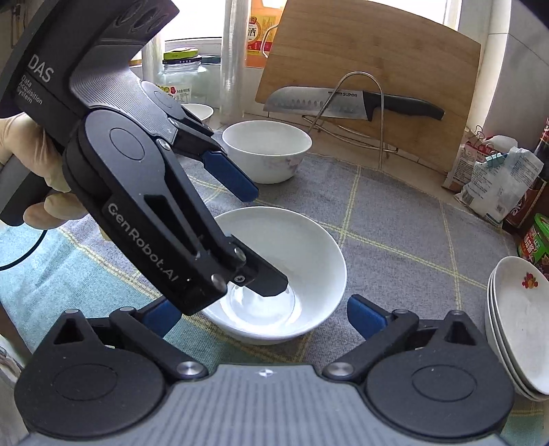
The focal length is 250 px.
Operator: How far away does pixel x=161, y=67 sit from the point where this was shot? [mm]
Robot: It's 446 millimetres away.
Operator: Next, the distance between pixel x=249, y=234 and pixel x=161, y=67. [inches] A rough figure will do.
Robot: Somewhere around 20 inches.
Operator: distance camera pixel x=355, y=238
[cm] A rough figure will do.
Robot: Somewhere near 26 centimetres.
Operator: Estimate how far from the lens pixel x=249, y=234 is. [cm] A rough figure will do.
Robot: Approximately 19 centimetres.
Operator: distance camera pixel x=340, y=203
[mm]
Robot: 302 millimetres, roughly.
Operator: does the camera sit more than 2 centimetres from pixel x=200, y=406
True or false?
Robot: true
